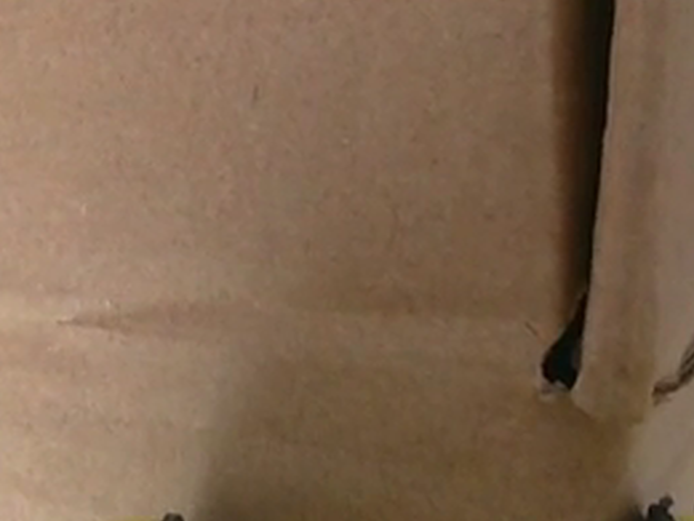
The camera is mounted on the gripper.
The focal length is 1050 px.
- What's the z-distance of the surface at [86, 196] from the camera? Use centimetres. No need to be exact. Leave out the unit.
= 11
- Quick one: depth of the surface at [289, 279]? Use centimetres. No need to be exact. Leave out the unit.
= 9
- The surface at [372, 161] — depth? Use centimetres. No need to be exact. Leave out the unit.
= 9
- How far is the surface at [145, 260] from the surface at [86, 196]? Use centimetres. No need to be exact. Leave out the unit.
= 1
